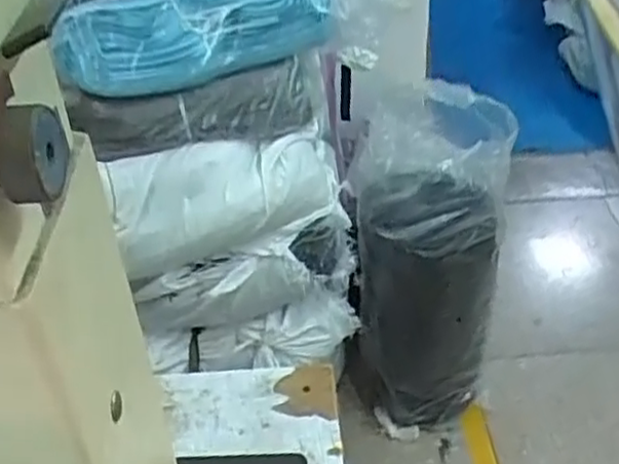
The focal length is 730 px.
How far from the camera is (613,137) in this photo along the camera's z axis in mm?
2337

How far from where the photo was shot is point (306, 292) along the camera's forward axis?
137.2 centimetres

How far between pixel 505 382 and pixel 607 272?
59.6 centimetres

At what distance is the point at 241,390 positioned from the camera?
0.82 metres

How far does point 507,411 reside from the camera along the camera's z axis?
5.267 ft

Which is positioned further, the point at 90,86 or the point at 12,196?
the point at 90,86

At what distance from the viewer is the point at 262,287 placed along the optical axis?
1307mm

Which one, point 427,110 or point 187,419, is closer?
point 187,419

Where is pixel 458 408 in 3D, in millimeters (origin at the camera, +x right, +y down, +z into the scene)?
(329, 389, 1606)

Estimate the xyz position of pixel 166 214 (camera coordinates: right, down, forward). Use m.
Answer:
(-0.245, -0.031, 1.266)

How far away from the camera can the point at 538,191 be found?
6.831 feet

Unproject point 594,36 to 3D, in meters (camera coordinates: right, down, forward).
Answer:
(0.941, -0.645, 2.387)

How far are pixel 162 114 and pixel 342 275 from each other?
0.46 m

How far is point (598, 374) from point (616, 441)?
0.19m

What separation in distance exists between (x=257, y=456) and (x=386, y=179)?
606mm

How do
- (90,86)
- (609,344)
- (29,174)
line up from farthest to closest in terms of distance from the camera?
(609,344), (90,86), (29,174)

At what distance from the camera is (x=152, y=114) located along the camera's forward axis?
117.8cm

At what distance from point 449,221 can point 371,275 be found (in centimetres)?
23.0

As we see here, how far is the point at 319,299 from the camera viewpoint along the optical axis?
4.618 feet

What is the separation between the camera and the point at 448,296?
1.36 m

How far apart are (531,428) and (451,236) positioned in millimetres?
584

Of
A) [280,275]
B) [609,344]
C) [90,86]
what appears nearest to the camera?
[90,86]

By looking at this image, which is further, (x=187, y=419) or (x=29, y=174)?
(x=187, y=419)
